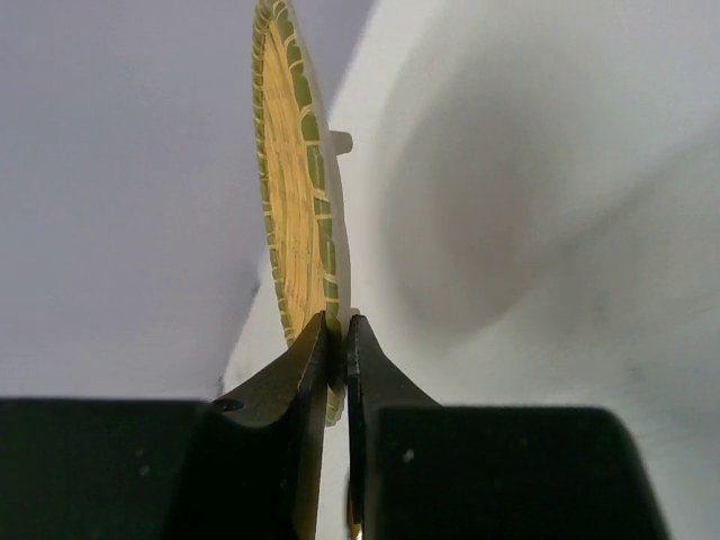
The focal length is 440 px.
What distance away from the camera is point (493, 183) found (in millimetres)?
225

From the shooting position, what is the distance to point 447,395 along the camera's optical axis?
255 mm

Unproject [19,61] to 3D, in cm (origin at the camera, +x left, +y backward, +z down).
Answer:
(28.5, -36.5, -18.0)

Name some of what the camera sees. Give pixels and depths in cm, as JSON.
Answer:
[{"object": "round woven tray", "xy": [298, 191], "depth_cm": 20.4}]

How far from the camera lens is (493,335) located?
8.76 inches

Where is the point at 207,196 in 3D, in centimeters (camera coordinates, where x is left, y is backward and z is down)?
(19.1, -55.0, -10.1)

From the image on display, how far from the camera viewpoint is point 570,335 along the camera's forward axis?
0.598 ft

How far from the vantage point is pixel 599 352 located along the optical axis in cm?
17.1

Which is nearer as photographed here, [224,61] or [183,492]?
[183,492]

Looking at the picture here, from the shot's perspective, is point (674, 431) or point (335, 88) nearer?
point (674, 431)

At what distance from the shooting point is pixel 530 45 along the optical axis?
0.20 meters

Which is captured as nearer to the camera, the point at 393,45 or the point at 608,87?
the point at 608,87

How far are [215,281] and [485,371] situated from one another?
57.5cm

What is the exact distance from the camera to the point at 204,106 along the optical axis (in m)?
0.44

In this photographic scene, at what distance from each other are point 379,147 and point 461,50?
0.335 ft

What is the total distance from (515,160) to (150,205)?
46.9cm

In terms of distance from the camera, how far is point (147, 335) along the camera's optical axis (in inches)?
31.71

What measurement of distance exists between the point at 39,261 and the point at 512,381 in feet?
2.04
